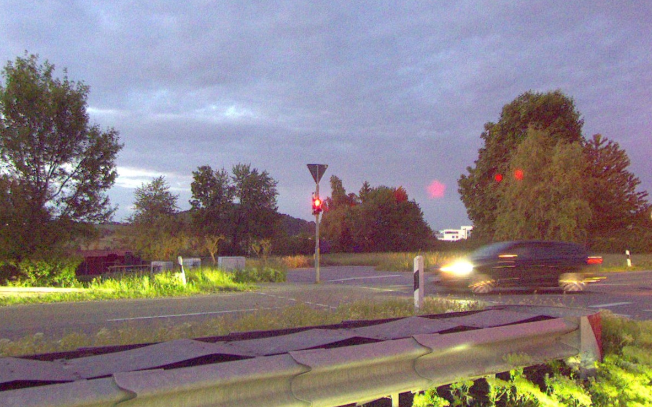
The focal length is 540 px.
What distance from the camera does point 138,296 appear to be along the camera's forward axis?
14031 millimetres

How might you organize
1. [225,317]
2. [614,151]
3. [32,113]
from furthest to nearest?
[614,151] → [32,113] → [225,317]

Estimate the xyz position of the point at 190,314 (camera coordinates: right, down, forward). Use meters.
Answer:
(-2.74, 2.16, 10.64)

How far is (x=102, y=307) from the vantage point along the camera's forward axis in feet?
38.4

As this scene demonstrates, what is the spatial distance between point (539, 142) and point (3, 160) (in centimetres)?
3133

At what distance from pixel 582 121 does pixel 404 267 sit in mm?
18864

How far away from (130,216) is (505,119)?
4643cm

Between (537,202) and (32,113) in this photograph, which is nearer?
(32,113)

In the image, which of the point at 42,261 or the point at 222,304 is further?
the point at 42,261

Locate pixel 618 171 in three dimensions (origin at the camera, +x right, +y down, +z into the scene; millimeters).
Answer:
(19875, -2055, 40867)

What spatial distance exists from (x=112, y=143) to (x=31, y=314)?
25.3ft

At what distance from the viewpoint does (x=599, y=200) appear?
3870 cm

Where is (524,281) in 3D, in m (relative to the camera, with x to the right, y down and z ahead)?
(5.43, 2.11, 15.93)

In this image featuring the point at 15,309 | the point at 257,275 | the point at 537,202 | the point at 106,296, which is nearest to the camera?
the point at 15,309

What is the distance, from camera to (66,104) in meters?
15.7

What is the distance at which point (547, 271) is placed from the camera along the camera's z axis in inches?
634

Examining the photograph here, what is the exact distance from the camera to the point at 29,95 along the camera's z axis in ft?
48.6

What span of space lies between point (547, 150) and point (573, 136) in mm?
7331

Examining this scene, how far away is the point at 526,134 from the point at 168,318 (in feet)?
118

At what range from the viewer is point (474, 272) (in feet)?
52.0

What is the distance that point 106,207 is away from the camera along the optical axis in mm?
17945

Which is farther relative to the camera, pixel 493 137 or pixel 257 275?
pixel 493 137

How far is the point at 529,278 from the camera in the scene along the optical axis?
1597cm
